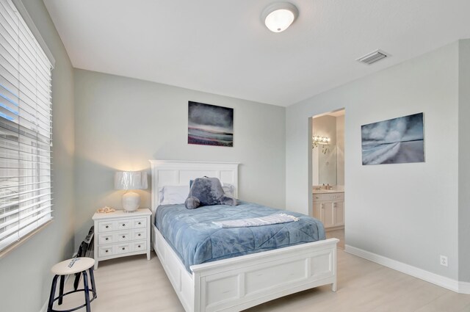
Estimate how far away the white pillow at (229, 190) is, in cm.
401.6
